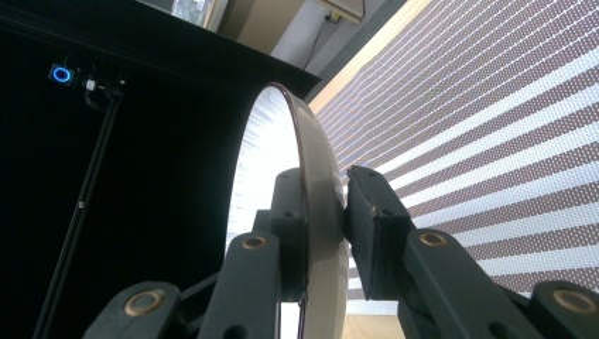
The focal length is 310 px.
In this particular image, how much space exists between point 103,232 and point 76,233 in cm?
9.1

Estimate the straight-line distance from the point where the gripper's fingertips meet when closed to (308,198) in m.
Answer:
0.02

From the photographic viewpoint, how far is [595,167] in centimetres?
17.8

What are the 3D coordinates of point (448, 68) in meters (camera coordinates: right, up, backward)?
(0.142, 0.096, -0.287)

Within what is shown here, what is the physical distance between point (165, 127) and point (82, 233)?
569 millimetres

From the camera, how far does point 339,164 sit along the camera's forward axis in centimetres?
41.8

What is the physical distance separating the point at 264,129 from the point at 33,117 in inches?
57.17

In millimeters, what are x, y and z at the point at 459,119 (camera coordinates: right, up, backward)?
(140, 44, -265)

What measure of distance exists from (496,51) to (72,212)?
1.43 metres

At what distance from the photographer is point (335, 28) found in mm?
2049

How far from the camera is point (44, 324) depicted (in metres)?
1.04

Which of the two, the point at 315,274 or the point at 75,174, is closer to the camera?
the point at 315,274

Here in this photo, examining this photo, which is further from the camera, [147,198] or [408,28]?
[147,198]

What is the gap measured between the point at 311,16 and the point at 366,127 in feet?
6.88

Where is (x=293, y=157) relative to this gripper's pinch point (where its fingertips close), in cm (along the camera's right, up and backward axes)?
(-1.2, 1.7, -8.5)

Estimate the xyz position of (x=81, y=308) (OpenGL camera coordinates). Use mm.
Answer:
(-795, -507, -1115)

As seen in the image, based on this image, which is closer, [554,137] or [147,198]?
[554,137]

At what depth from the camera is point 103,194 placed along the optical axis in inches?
49.81

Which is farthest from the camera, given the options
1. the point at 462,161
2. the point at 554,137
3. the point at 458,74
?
the point at 458,74

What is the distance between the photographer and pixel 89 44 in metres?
1.30

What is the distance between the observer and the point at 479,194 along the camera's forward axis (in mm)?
236

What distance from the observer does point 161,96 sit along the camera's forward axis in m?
1.47

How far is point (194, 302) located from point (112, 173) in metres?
1.46

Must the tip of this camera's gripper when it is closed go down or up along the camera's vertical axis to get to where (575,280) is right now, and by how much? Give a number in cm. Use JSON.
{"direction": "down", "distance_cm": 5.6}

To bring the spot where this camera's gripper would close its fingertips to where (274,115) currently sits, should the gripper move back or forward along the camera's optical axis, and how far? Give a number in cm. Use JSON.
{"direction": "forward", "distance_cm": 8.8}

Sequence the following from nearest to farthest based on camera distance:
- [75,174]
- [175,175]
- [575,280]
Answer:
[575,280]
[75,174]
[175,175]

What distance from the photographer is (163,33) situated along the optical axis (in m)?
1.40
